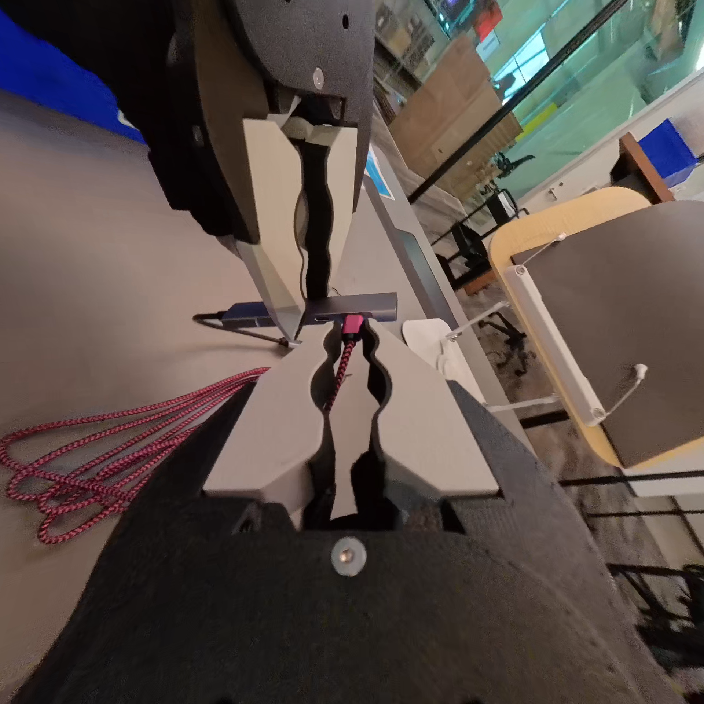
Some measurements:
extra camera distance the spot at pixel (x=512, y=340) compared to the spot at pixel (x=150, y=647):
2.67 metres.
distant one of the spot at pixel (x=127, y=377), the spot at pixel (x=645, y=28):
The spot at pixel (x=645, y=28).
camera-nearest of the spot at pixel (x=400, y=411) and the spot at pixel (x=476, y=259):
The spot at pixel (x=400, y=411).
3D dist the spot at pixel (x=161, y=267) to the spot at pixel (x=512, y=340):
2.95 metres.
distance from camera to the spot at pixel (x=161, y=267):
0.26 metres.
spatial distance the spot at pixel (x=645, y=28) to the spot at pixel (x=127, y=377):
5.98 metres.
